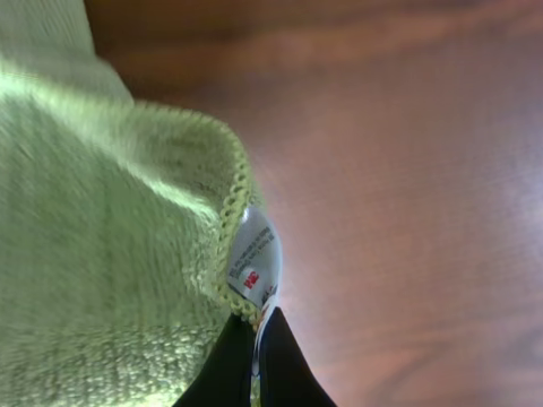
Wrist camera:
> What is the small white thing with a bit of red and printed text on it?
A label or tag
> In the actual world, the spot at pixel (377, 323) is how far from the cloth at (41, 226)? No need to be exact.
185 millimetres
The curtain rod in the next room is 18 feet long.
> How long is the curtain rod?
18 feet
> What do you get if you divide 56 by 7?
Dividing 56 by 7 gives 8.
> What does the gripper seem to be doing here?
Grasping or handling a cloth
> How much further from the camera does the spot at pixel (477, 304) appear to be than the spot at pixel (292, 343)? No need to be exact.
151 millimetres
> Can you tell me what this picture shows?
A close-up of black gripper tips at the edge of a green cloth with a white tag, over a brown wood-like surface.
